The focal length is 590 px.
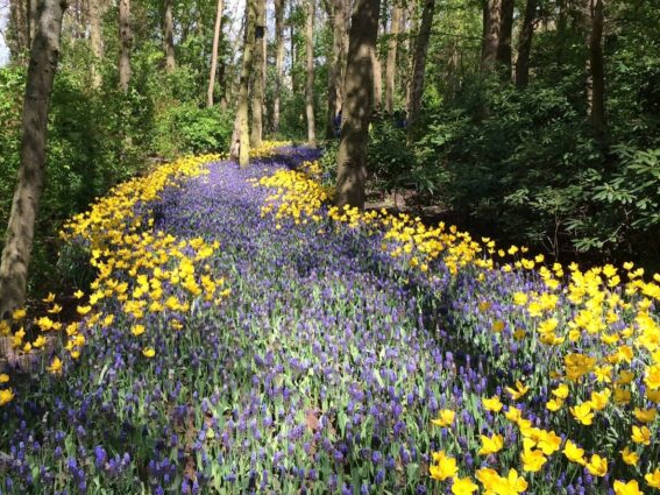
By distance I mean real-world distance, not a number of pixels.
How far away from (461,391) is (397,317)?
1.23 m

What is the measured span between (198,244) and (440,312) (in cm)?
217

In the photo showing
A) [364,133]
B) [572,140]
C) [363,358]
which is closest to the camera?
[363,358]

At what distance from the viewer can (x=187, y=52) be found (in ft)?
127

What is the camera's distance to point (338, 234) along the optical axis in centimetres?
708

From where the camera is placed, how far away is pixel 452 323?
435 cm

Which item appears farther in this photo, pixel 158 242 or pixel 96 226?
pixel 96 226

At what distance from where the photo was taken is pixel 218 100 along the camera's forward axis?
48.0 metres

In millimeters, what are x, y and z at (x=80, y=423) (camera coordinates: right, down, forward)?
(-1261, 893, 2840)

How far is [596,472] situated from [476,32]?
3657 centimetres

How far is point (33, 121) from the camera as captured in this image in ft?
15.9

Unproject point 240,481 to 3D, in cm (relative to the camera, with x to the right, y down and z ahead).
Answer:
(-39, 100, 248)

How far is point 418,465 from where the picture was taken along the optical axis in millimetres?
2463

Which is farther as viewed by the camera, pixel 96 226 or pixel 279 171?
pixel 279 171

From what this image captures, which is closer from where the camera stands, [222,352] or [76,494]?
[76,494]

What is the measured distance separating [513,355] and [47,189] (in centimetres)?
636

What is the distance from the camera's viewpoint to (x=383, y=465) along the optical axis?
8.10 feet

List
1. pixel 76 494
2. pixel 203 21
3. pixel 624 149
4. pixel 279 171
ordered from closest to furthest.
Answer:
pixel 76 494, pixel 624 149, pixel 279 171, pixel 203 21

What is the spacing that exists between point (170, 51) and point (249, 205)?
1971 centimetres

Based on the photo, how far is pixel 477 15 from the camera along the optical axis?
37.3 metres

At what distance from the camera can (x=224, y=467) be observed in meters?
2.50

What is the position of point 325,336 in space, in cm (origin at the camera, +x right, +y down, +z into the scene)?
(-4, 59, 396)

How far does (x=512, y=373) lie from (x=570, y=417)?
0.52m
